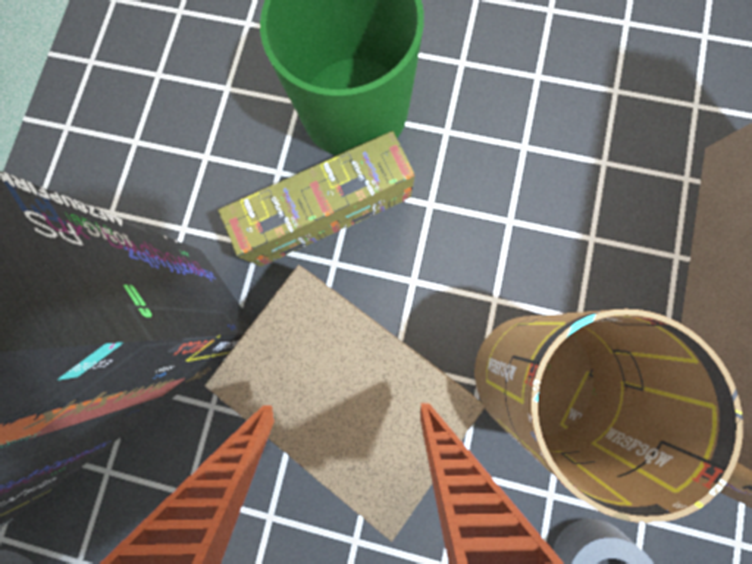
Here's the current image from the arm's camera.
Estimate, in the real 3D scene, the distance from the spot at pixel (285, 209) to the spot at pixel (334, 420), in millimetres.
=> 128 mm
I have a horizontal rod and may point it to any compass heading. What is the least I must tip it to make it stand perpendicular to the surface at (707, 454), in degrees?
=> 0°
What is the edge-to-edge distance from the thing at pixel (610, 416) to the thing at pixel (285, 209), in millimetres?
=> 110 mm
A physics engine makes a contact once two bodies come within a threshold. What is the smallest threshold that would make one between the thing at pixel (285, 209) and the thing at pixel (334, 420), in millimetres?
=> 23 mm
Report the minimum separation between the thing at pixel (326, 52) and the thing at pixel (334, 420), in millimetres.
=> 89 mm
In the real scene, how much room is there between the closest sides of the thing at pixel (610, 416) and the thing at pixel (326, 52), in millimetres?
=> 149 mm
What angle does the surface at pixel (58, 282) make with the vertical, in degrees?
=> 0°
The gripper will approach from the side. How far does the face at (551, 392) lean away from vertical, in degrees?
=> 90°
